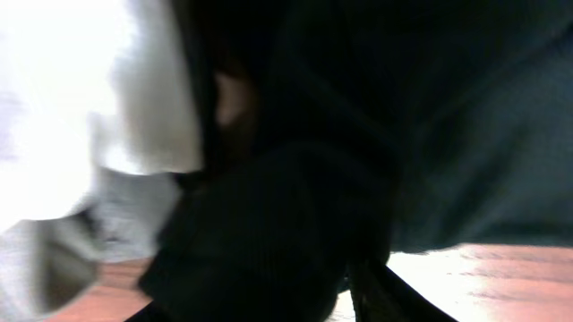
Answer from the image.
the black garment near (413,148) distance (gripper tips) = 6.2 cm
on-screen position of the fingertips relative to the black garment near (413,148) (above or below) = below
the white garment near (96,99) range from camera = 7.3 cm
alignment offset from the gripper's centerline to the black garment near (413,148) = 4.7 cm right, then 2.9 cm up
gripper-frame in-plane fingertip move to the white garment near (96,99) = 4.8 cm left, then 5.4 cm up
